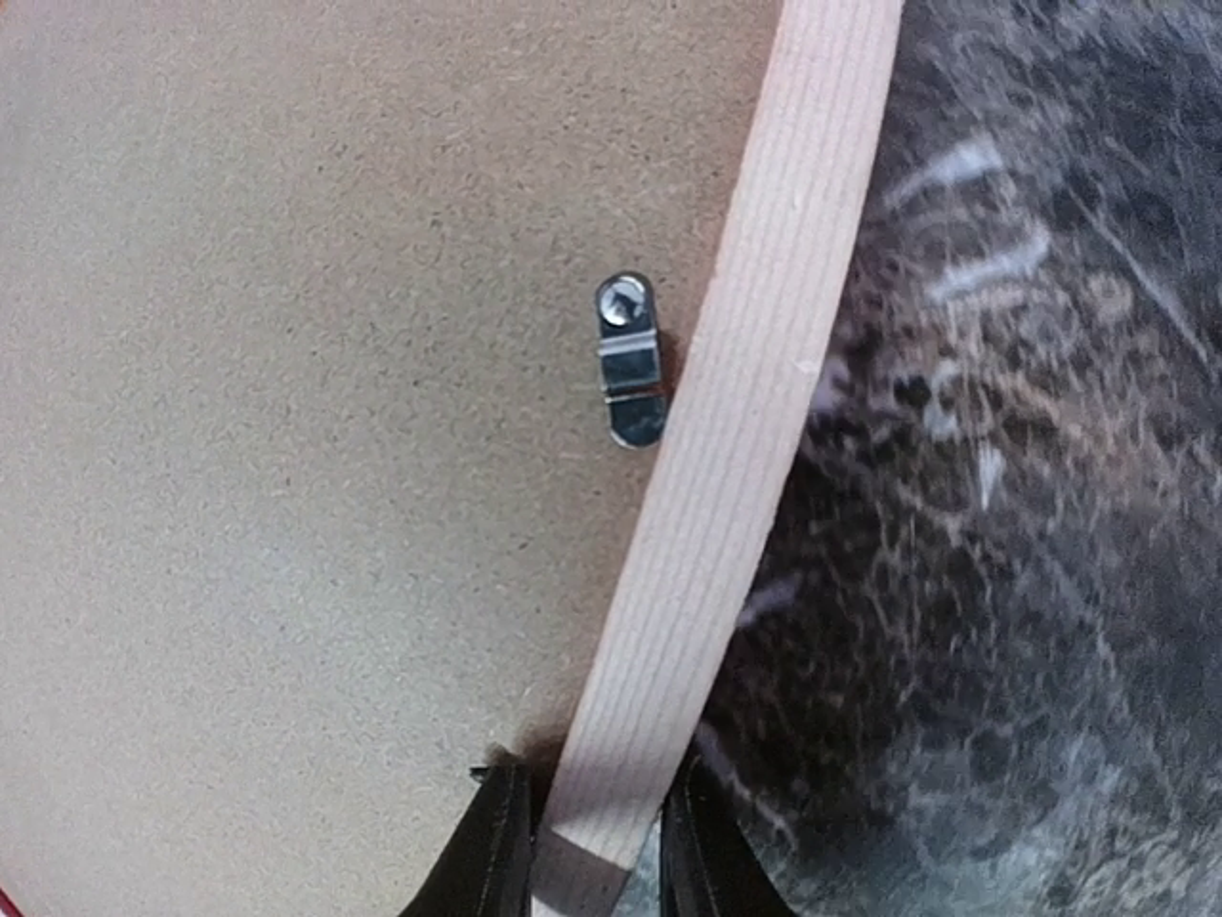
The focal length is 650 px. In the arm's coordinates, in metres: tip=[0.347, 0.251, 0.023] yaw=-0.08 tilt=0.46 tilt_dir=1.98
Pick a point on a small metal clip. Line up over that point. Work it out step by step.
Small metal clip: pixel (631, 344)
Going straight down, the gripper lands at: (599, 785)
Gap right in the picture ≈ 0.006 m
Gap up in the picture ≈ 0.068 m
Picture right, in the arm's axes = (cos(yaw), sin(yaw)) = (cos(-0.08), sin(-0.08)) = (0.997, -0.080)
Picture up, in the arm's axes = (-sin(yaw), cos(yaw)) = (0.080, 0.997)
Move = gap right × picture right + gap up × picture up = 0.006 × (0.997, -0.080) + 0.068 × (0.080, 0.997) = (0.011, 0.067) m
New position = tip + move = (0.347, 0.251) + (0.011, 0.067) = (0.358, 0.318) m
Length of the move = √(0.011² + 0.067²) = 0.068 m
Lined up already (within 0.02 m)? 0.068 ≥ 0.02, so no
